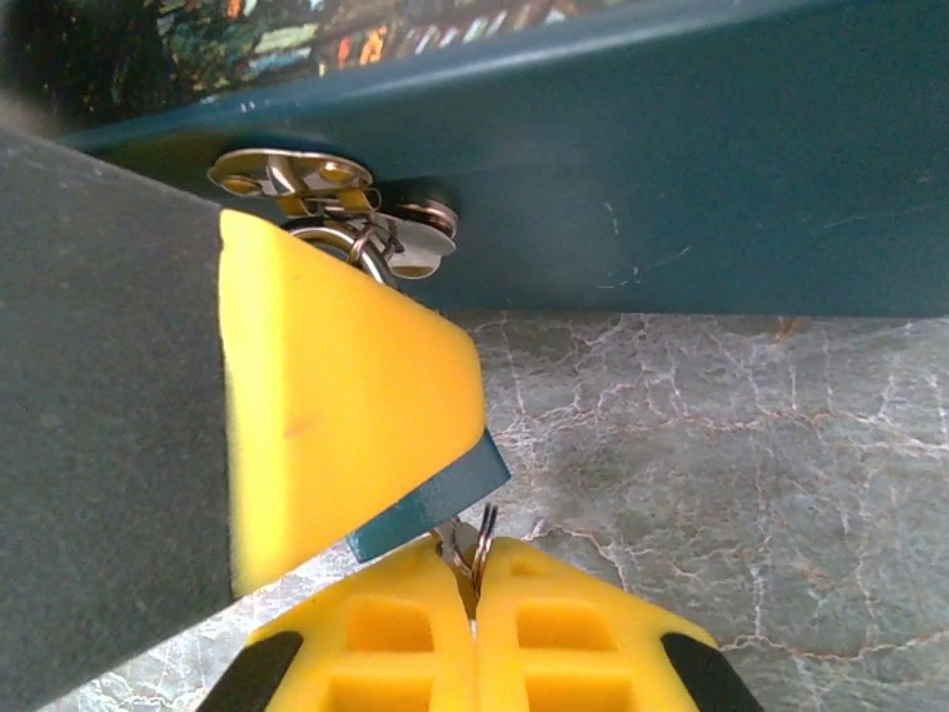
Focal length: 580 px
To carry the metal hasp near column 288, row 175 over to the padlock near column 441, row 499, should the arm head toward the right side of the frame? Yes
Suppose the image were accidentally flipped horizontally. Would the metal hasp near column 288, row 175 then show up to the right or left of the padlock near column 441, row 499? Right
